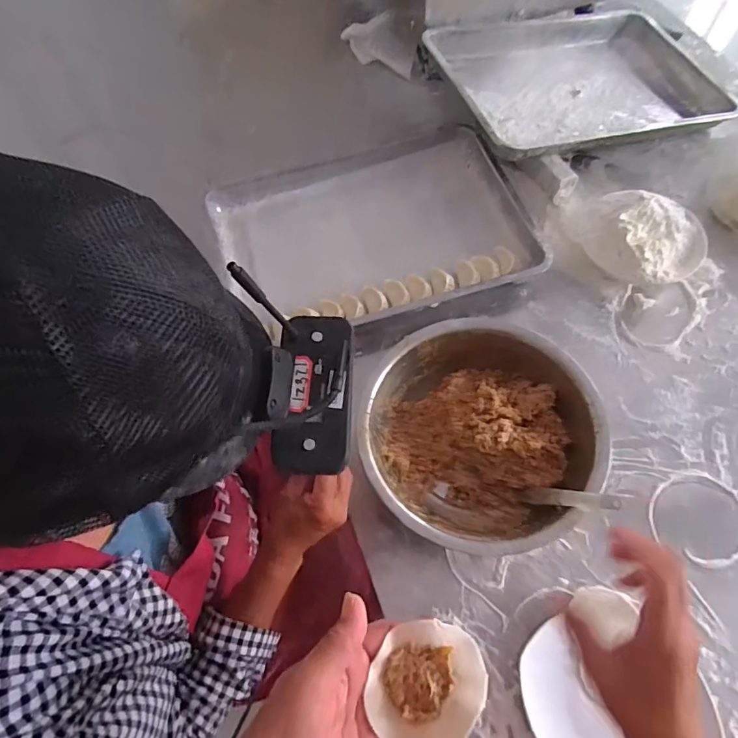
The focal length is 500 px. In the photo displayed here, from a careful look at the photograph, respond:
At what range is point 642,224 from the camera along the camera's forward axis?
0.730 m

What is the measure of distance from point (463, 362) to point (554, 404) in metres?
0.135

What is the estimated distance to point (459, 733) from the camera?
298 mm

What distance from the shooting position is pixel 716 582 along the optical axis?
0.578 m

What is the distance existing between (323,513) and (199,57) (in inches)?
39.63

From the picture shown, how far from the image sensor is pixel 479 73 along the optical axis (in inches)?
35.69

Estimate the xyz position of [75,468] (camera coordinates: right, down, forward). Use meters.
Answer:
(-0.124, 0.042, 0.213)

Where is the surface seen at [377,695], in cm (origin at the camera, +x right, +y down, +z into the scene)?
(0.5, 20.3, 31.4)

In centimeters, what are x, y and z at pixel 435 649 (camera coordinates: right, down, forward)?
(4.2, 17.8, 31.9)

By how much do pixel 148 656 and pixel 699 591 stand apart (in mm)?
583

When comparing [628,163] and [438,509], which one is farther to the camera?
[628,163]

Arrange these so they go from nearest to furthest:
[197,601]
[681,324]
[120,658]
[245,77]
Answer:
[120,658], [197,601], [681,324], [245,77]

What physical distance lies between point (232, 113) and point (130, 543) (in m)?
0.883

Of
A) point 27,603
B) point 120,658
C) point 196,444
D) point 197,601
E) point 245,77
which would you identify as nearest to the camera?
point 196,444

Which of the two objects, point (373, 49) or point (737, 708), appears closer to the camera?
point (737, 708)

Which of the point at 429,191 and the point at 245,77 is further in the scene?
the point at 245,77

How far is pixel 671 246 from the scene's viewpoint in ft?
2.373

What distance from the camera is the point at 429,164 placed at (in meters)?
0.872

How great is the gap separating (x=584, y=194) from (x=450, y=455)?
1.737ft

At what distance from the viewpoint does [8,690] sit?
11.54 inches

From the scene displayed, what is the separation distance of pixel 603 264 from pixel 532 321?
0.424 ft

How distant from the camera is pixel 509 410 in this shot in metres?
0.627

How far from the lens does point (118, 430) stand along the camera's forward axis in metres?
0.219
